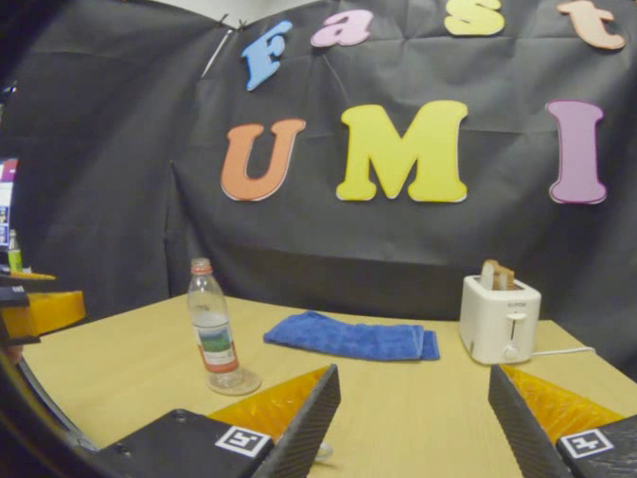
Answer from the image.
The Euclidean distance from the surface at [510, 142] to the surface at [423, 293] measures 492 mm.
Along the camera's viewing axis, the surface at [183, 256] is 1115 mm out.
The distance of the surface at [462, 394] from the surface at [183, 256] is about 1053 mm.
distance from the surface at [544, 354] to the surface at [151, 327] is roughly 946 mm
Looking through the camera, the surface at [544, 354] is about 475 mm away.
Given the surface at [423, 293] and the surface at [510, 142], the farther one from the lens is the surface at [423, 293].
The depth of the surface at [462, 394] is 405 mm.
